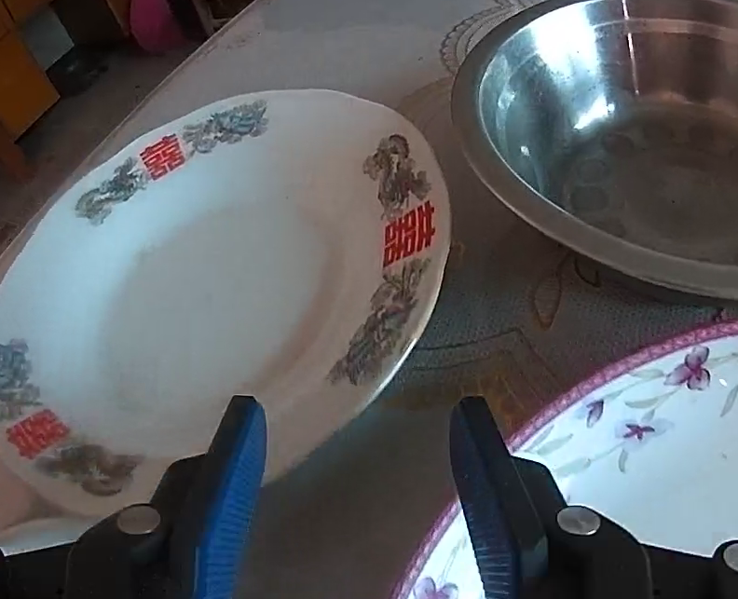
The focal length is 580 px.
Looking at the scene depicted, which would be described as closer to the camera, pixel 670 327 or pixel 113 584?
pixel 113 584

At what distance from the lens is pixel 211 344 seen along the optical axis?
0.210 meters

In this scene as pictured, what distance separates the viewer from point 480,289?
7.92 inches

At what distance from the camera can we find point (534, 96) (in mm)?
207

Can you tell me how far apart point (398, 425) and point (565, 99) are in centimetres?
14.8

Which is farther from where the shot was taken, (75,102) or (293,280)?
(75,102)

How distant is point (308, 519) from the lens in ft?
0.543

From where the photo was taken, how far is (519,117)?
202 mm

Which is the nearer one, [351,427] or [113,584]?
[113,584]

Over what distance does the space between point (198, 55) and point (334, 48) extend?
0.125m

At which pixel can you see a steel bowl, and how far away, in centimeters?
(687, 140), 20.8 centimeters

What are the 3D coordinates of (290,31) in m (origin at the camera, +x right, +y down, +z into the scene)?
(-0.057, -0.193, 0.380)

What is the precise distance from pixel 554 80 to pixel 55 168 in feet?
7.703

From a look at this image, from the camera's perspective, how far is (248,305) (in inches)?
8.45

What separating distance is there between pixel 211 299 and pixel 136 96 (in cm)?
238.8

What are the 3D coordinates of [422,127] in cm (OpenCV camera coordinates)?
(2.6, -8.3, 26.7)

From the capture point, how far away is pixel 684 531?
5.01 inches

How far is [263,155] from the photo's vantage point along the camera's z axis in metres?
0.246
